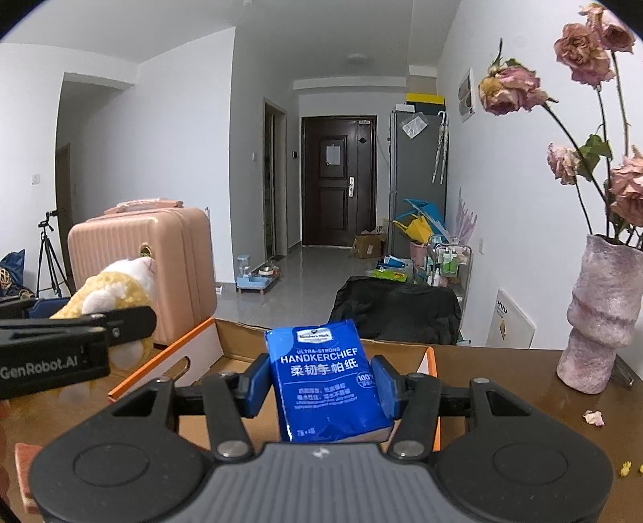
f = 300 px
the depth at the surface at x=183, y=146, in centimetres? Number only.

243.4

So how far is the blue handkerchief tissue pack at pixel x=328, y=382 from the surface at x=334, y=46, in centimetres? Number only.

367.8

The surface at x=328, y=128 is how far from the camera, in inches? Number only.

162.9

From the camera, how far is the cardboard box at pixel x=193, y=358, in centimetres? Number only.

39.2

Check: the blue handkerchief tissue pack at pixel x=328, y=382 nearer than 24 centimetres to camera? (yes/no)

yes

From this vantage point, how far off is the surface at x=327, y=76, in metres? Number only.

3.539

